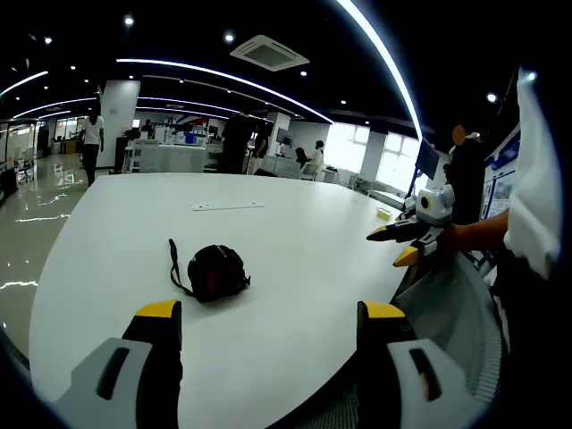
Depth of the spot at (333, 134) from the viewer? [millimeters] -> 6394 millimeters
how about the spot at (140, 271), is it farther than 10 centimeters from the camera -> yep
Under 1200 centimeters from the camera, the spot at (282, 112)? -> yep
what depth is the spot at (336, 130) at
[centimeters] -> 632.4 centimeters
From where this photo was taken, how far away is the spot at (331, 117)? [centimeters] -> 607.6 centimeters
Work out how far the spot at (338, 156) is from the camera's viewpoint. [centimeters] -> 627.8 centimeters
